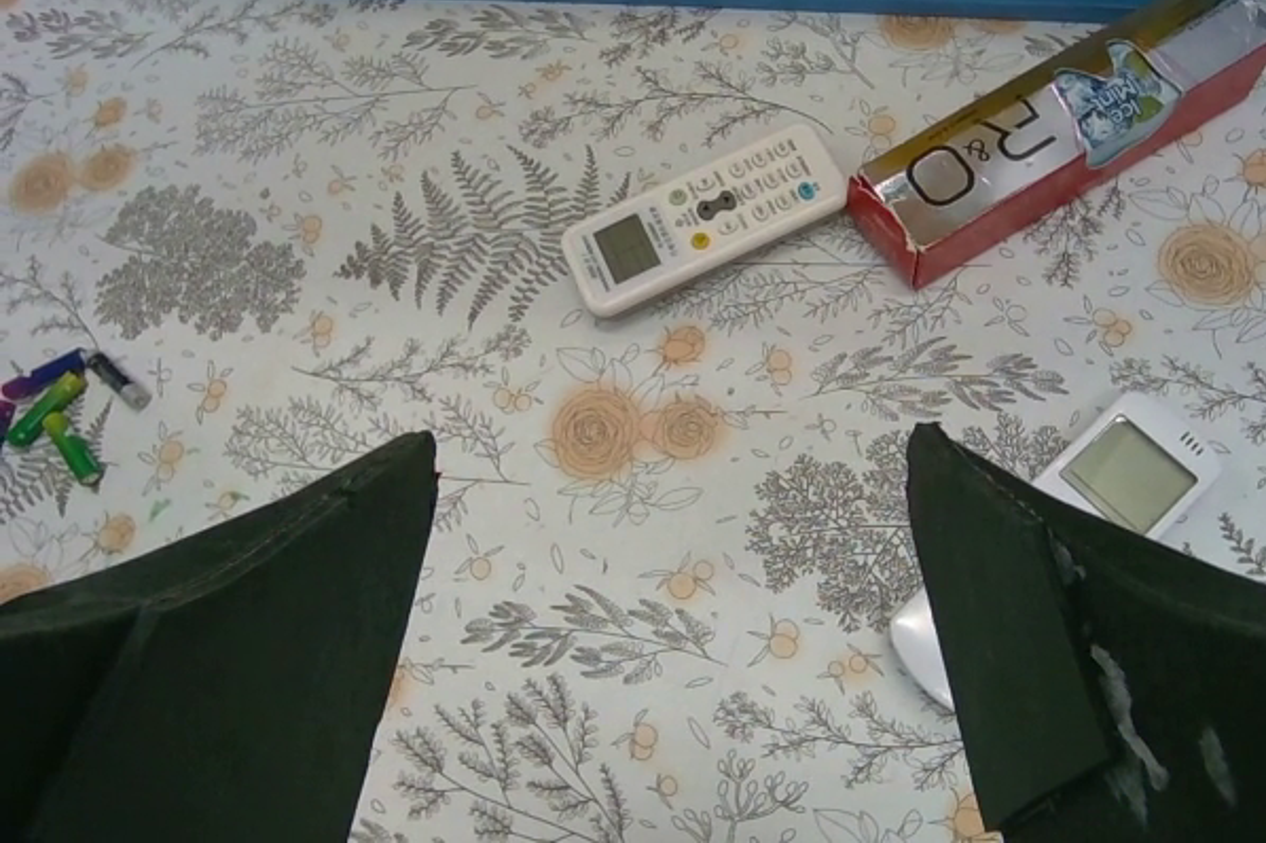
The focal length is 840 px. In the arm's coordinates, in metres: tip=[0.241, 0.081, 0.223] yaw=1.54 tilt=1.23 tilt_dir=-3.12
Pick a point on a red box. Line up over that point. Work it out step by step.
Red box: pixel (1154, 75)
Going straight down, the gripper lands at: (753, 563)
Gap right in the image ≈ 0.177 m
Gap up in the image ≈ 0.192 m
Image right, in the arm's axes = (cos(yaw), sin(yaw)) = (cos(1.54), sin(1.54)) = (0.031, 1.000)
Image up, in the arm's axes = (-sin(yaw), cos(yaw)) = (-1.000, 0.031)
Move = gap right · image right + gap up · image up = 0.177 · (0.031, 1.000) + 0.192 · (-1.000, 0.031) = (-0.187, 0.183) m
Goal = tip + move = (0.241, 0.081) + (-0.187, 0.183) = (0.054, 0.264) m
Distance to move = √((-0.187)² + 0.183²) = 0.262 m
Already lined up (within 0.02 m)? 0.262 ≥ 0.02, so no
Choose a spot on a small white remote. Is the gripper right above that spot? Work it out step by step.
Small white remote: pixel (657, 240)
Going straight down, the gripper lands at: (753, 563)
Gap right in the image ≈ -0.037 m
Gap up in the image ≈ 0.141 m
Image right, in the arm's axes = (cos(yaw), sin(yaw)) = (cos(1.54), sin(1.54)) = (0.031, 1.000)
Image up, in the arm's axes = (-sin(yaw), cos(yaw)) = (-1.000, 0.031)
Move = gap right · image right + gap up · image up = -0.037 · (0.031, 1.000) + 0.141 · (-1.000, 0.031) = (-0.142, -0.033) m
Goal = tip + move = (0.241, 0.081) + (-0.142, -0.033) = (0.099, 0.048) m
Distance to move = √((-0.142)² + (-0.033)²) = 0.146 m
Lined up (within 0.02 m)? 0.146 ≥ 0.02, so no
